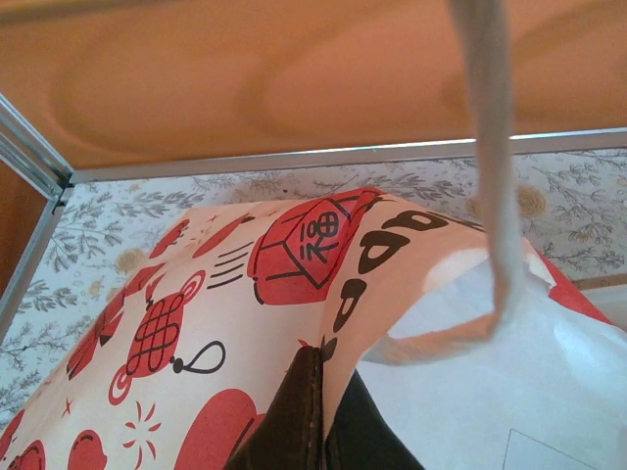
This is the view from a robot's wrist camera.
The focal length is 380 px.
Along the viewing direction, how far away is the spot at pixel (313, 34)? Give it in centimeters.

35.2 cm

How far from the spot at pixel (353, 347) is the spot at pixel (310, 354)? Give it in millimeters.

10 mm

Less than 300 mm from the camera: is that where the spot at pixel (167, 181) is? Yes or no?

no

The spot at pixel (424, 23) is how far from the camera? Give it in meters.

0.339 m

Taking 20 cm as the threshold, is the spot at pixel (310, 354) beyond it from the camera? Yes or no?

no

